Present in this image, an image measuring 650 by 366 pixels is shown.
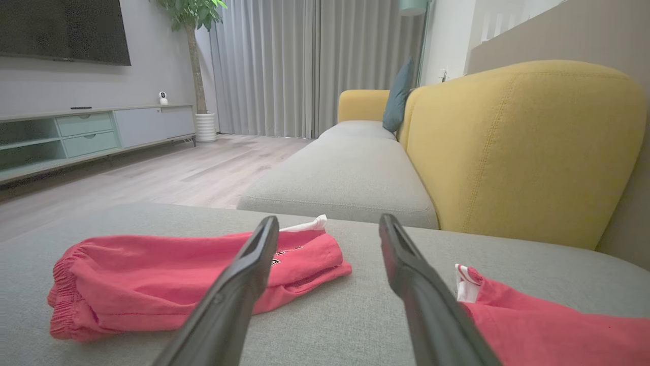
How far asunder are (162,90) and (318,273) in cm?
349.8

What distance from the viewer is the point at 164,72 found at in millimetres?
2872

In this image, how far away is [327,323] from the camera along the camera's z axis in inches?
9.77

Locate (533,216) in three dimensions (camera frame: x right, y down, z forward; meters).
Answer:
(0.431, 0.028, 0.508)

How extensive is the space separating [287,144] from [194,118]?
115.9cm

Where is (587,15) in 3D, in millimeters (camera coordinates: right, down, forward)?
(688, -493, 604)

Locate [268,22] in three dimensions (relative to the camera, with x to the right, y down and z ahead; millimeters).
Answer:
(-785, -2502, 3410)

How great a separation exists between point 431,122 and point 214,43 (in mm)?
3980

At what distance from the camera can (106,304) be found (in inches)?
8.34

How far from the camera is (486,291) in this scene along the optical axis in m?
0.241

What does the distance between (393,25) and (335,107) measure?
1237 millimetres

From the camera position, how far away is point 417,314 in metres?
0.068

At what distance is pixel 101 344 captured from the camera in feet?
0.740

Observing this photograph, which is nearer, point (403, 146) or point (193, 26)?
point (403, 146)

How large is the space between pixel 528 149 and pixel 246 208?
0.662m

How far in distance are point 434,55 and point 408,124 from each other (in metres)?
1.451

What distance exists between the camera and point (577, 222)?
1.629 ft

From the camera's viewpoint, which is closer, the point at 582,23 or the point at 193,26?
the point at 582,23

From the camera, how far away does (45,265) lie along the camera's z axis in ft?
1.083

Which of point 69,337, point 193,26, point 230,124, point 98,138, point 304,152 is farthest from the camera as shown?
point 230,124

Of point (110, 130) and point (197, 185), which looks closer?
point (197, 185)

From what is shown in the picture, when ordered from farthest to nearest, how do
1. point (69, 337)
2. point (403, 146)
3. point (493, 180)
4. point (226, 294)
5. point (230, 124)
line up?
point (230, 124)
point (403, 146)
point (493, 180)
point (69, 337)
point (226, 294)

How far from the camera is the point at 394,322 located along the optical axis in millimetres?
250
